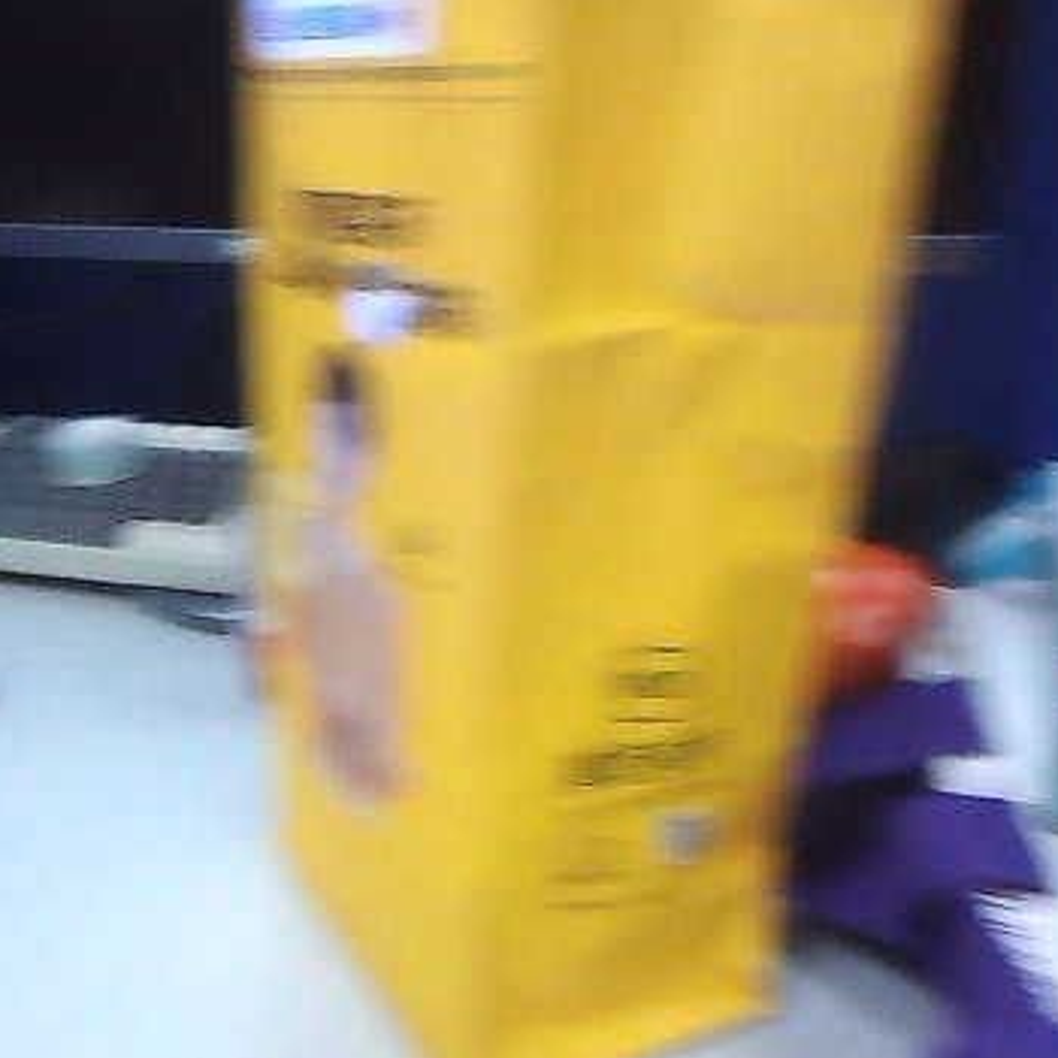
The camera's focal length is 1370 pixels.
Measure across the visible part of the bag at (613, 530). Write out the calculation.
Physical size ≈ 17.8 cm
Edges: (261, 530), (841, 530)
Size in pixels = 841 - 261 = 580 px
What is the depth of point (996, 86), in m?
0.51
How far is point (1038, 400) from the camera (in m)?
0.65
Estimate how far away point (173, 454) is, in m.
0.76
